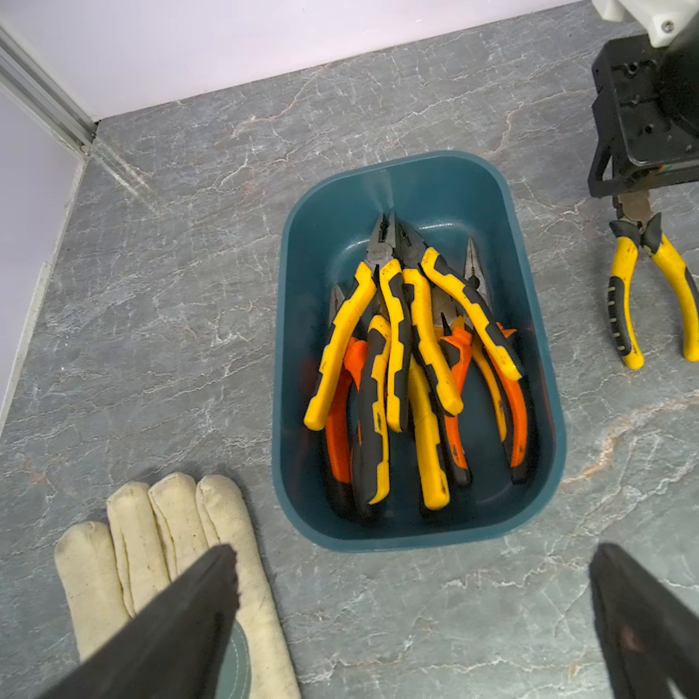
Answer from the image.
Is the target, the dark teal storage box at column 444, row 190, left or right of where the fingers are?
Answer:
Aligning the TCP with the dark teal storage box at column 444, row 190 requires a shift to the right.
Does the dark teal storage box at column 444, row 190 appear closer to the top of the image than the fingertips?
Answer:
Yes.
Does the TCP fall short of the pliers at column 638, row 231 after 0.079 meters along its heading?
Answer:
yes
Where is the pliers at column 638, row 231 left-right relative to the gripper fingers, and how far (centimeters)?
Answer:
Measured sideways from the fingers, the position of the pliers at column 638, row 231 is 14.3 centimeters to the right.
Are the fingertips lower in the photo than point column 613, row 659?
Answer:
No.
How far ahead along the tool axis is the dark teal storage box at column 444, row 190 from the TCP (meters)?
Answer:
The approach depth from the fingertips to the dark teal storage box at column 444, row 190 is about 0.270 meters.
